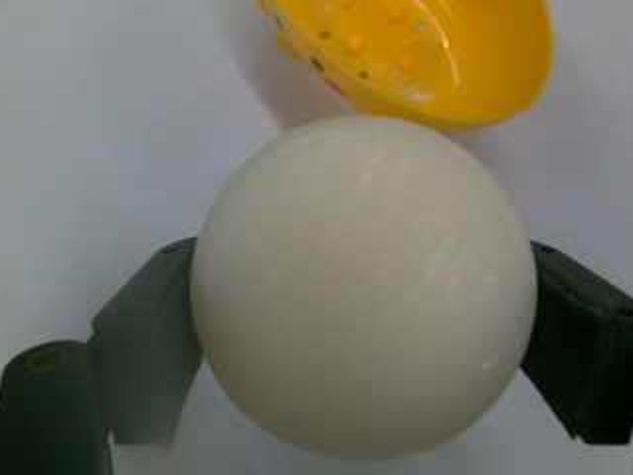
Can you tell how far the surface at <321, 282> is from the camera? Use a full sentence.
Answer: Measured from the camera, the surface at <321, 282> is 6.5 centimeters away.
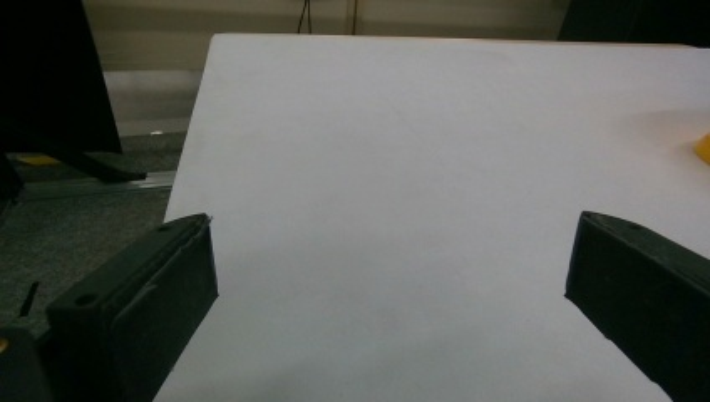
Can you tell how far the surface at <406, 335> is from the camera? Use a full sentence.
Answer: Measured from the camera, the surface at <406, 335> is 14.4 centimeters away.
